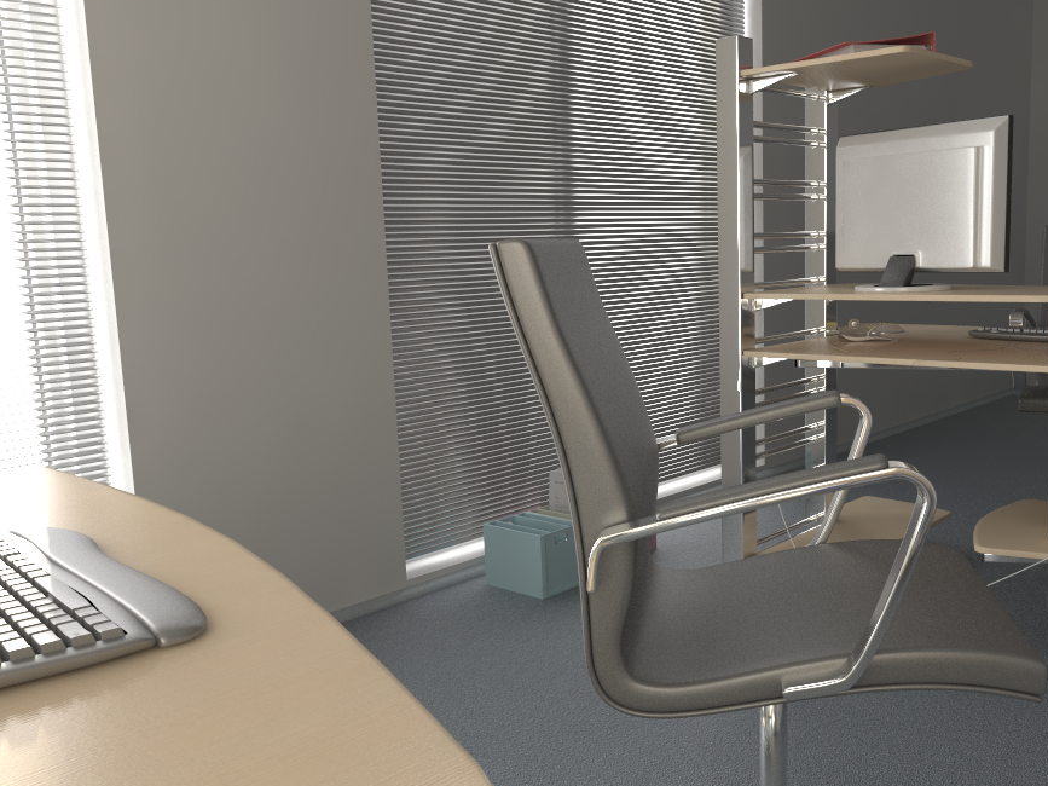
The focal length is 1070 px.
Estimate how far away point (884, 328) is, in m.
3.36
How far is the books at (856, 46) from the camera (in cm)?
288.5
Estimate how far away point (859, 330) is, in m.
3.21
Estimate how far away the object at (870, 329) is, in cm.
311.1
